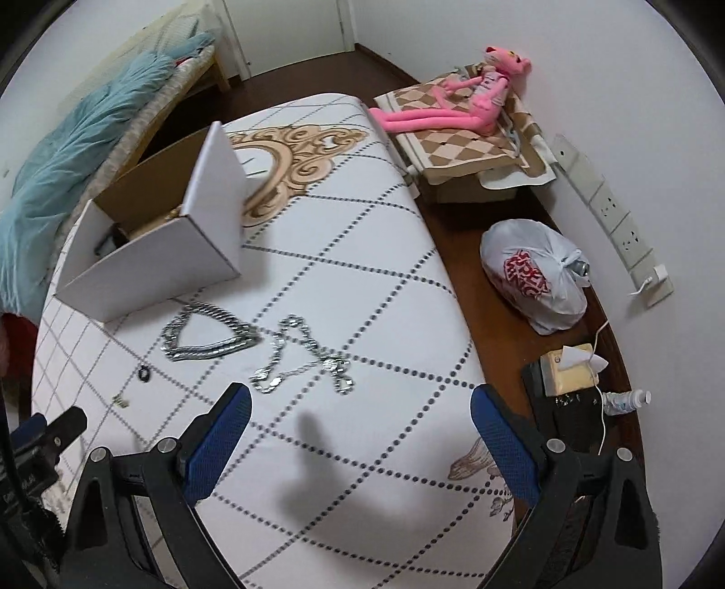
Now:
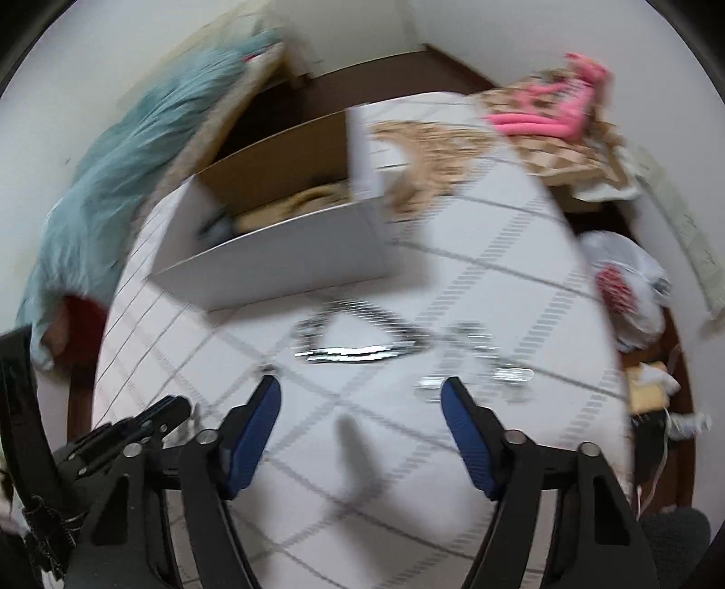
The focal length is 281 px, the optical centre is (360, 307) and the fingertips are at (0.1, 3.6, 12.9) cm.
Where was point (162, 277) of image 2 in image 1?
[63, 294]
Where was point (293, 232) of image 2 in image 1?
[147, 246]
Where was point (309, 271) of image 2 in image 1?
[168, 279]
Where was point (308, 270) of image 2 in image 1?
[167, 279]
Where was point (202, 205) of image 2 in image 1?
[98, 224]
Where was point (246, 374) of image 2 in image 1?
[131, 376]
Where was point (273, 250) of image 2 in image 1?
[135, 264]
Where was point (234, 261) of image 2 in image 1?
[112, 275]
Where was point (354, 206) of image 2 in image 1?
[185, 220]
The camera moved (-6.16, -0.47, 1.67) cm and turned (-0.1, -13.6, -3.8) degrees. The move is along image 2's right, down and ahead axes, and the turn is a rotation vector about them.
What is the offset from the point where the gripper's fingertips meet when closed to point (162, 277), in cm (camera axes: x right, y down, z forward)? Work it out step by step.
In image 1: (63, 294)
Lens distortion: too large to triangulate
Estimated depth ≈ 16.8 cm
Right of the camera ≈ -14.6 cm
Down from the camera ≈ -2.3 cm
From the fingertips = (right, down, depth) − fingertips = (-14.6, -2.3, 16.8) − (0.1, 3.6, 12.9) = (-14.7, -5.9, 3.9) cm
Between the fingers? no
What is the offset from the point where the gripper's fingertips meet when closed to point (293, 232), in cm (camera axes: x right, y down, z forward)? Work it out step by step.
In image 1: (147, 246)
Lens distortion: too large to triangulate
Estimated depth ≈ 14.3 cm
Right of the camera ≈ -3.6 cm
Down from the camera ≈ -4.0 cm
From the fingertips = (right, down, depth) − fingertips = (-3.6, -4.0, 14.3) − (0.1, 3.6, 12.9) = (-3.7, -7.6, 1.4) cm
Between the fingers? no
